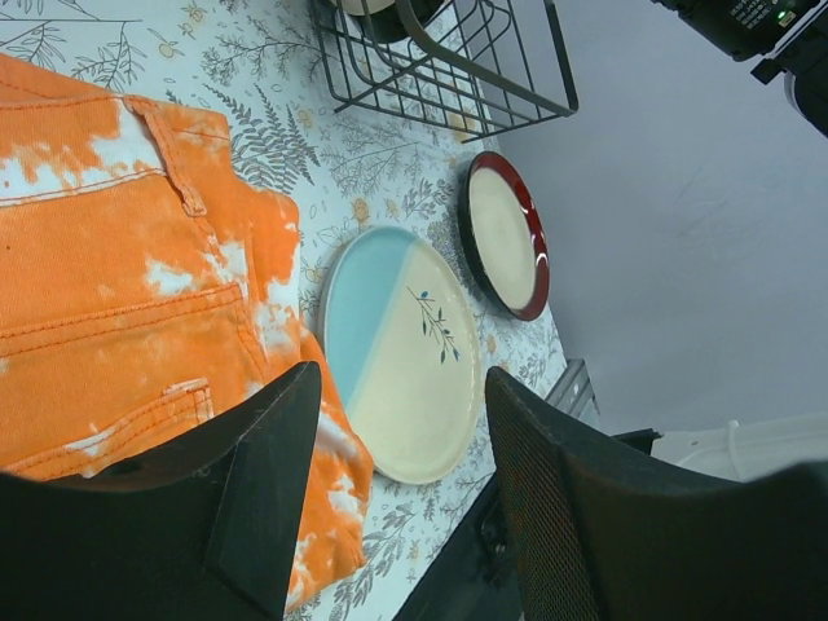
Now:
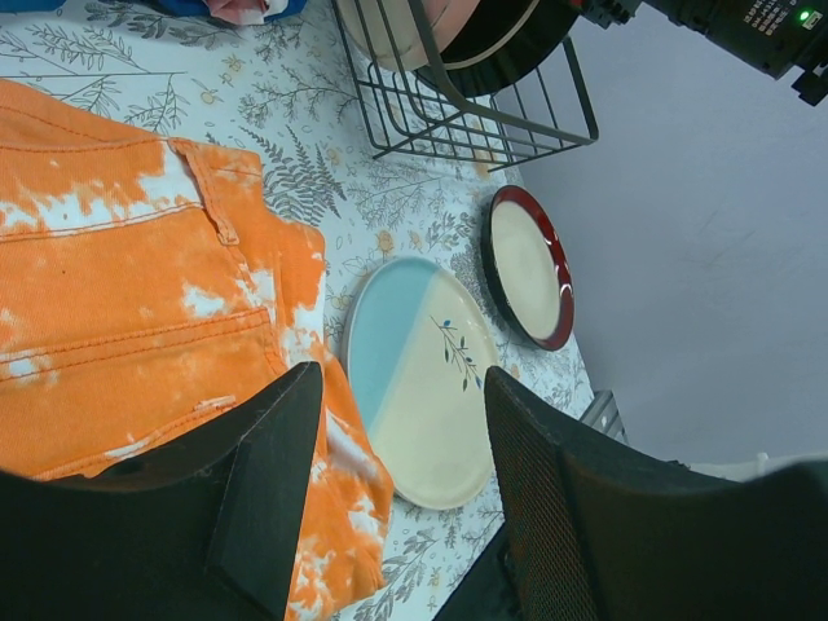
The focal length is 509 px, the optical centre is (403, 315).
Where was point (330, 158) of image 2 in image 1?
[302, 120]
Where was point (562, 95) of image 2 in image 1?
[540, 56]
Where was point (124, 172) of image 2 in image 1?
[74, 134]
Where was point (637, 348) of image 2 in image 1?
[609, 317]
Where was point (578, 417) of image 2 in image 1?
[552, 387]
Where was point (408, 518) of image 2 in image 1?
[387, 493]
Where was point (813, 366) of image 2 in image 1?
[776, 335]
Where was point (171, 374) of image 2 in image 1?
[136, 357]
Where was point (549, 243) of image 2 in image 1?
[525, 212]
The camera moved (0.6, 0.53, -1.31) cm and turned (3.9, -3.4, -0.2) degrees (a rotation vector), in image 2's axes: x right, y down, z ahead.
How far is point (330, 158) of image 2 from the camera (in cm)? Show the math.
Match in image 1: (302, 120)
Lens distortion: small
Corrected for the turn = (302, 120) rotated by (-3.9, 3.4, 0.2) degrees = (336, 160)
Parallax in x = 336 − 330 = 6 px, too small to triangulate
Estimated depth ≈ 40.5 cm
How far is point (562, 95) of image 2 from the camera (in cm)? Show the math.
Match in image 1: (540, 56)
Lens distortion: small
Corrected for the turn = (540, 56) rotated by (-3.9, 3.4, 0.2) degrees = (569, 95)
Parallax in x = 569 − 562 = 7 px, too small to triangulate
Estimated depth ≈ 67.7 cm
